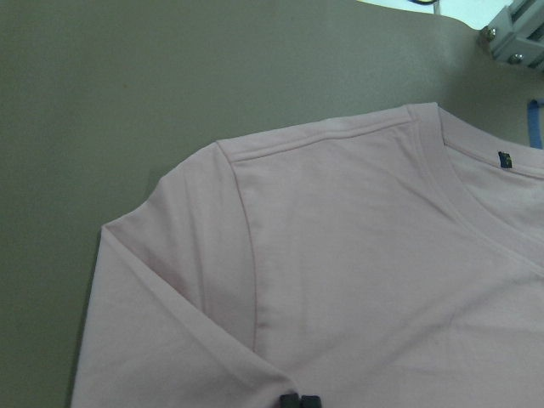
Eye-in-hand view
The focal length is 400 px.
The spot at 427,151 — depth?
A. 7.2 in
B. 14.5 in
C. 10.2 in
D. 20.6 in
C.
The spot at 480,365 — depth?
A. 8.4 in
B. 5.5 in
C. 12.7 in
A.
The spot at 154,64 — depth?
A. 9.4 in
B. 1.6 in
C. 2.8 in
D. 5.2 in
A.
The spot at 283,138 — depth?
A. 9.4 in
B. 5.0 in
A.
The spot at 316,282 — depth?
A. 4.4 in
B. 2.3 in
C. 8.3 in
C.
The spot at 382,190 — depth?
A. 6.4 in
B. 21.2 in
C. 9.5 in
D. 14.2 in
C.
